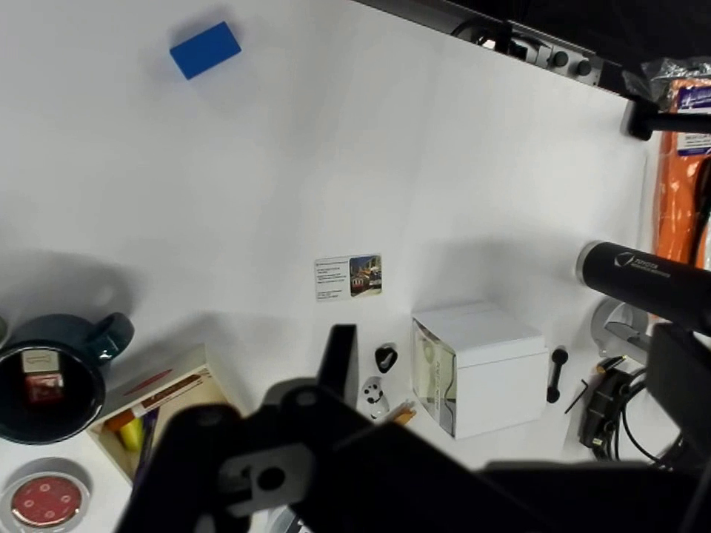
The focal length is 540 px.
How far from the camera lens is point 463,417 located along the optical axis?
1.965ft

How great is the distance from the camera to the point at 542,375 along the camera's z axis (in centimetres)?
61.7

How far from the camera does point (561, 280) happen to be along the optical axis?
759 millimetres

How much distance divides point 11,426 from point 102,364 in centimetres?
9.2

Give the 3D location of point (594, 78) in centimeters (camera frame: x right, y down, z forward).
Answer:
(40.3, -31.7, 88.9)

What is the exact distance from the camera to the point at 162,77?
56.1 centimetres

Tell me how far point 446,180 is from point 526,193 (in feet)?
0.39

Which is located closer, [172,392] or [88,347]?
[88,347]

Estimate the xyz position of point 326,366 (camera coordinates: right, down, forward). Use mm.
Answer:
(-7, 24, 133)

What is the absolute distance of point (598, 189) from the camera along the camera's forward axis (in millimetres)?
736

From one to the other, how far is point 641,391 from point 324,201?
620mm

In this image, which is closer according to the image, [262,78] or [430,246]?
[262,78]

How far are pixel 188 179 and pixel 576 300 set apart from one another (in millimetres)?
552

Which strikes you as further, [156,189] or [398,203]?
[398,203]

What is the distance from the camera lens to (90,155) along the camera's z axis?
0.56 meters

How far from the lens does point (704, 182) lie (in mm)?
764

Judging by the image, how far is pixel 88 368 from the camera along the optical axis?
1.730 ft
